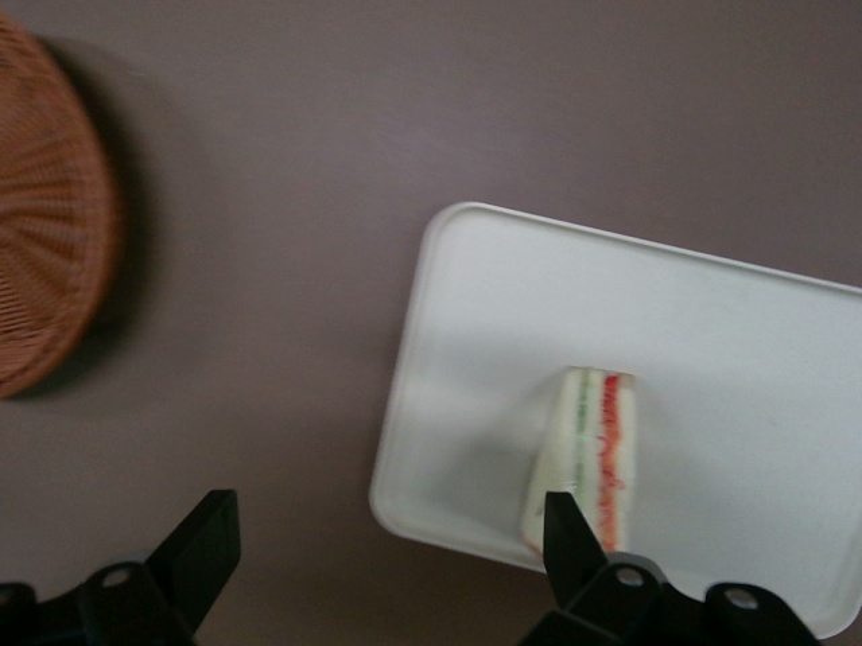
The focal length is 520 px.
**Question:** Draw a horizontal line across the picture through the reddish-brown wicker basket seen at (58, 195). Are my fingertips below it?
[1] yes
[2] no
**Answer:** [1]

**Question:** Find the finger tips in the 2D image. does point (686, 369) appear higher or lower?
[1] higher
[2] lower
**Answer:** [1]

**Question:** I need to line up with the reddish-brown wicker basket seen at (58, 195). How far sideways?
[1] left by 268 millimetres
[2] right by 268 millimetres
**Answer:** [1]

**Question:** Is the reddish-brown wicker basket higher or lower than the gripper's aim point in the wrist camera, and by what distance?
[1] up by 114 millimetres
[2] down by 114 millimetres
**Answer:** [1]

